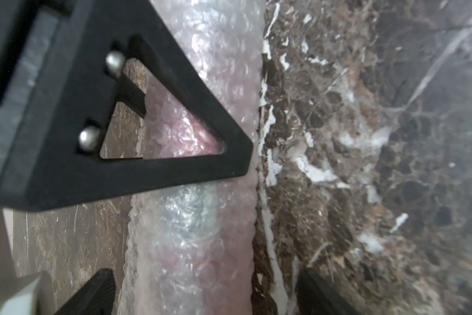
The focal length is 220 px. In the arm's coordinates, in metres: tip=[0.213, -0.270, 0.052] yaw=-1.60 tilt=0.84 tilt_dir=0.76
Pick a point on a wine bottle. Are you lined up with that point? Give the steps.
Wine bottle: at (186, 130)
Where the gripper would land if it went straight down: (213, 274)
Gap right in the image ≈ -0.004 m
Gap up in the image ≈ 0.061 m
Image right, in the arm's axes = (cos(yaw), sin(yaw)) = (cos(-1.60), sin(-1.60)) = (-0.029, -1.000)
Image up, in the arm's axes = (-sin(yaw), cos(yaw)) = (1.000, -0.029)
Move = gap right · image right + gap up · image up = -0.004 · (-0.029, -1.000) + 0.061 · (1.000, -0.029) = (0.061, 0.002) m
Target = tip + move = (0.213, -0.270) + (0.061, 0.002) = (0.274, -0.268) m
Length of the move = √(0.061² + 0.002²) = 0.061 m
Lined up (within 0.02 m)? 0.061 ≥ 0.02, so no
